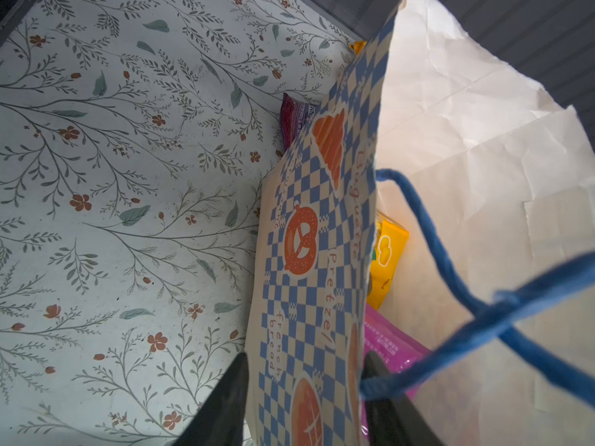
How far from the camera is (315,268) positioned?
0.140m

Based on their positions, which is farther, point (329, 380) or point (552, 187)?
point (552, 187)

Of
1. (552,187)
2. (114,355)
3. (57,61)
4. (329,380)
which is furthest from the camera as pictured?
(57,61)

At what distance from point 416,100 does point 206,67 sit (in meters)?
0.319

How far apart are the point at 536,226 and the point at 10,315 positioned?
0.466 meters

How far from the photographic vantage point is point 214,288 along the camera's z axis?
1.030 ft

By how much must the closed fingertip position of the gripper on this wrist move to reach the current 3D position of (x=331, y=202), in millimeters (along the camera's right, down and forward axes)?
(16, -61, 36)

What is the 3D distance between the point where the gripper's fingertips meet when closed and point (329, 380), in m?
0.023

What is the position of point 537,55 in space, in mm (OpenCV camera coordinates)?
(496, -325, 501)

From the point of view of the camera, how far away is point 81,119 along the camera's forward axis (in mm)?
294

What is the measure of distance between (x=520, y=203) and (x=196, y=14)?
0.470m

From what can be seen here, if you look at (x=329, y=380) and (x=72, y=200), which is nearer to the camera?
(x=329, y=380)

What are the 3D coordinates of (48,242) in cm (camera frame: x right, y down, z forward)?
(-25.4, 1.8, 26.1)

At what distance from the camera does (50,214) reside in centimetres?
26.6

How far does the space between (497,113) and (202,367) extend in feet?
1.181

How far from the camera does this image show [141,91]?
0.326 meters

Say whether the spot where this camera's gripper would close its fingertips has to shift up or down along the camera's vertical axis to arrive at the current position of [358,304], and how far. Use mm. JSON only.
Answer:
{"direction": "up", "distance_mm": 23}

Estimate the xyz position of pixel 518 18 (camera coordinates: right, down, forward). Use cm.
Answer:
(41.6, -36.0, 45.7)

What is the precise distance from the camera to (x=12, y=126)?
268 mm

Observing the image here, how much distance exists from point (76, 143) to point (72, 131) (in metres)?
0.013

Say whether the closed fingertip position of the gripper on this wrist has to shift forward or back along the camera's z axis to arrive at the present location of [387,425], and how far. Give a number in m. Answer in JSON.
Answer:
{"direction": "back", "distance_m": 0.027}

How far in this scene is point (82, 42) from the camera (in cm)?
31.0

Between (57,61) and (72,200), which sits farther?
(57,61)

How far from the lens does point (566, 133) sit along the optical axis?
164 millimetres

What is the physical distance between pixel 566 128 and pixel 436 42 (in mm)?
116

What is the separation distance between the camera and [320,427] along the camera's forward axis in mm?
113

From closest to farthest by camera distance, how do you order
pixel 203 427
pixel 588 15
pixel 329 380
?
1. pixel 203 427
2. pixel 329 380
3. pixel 588 15
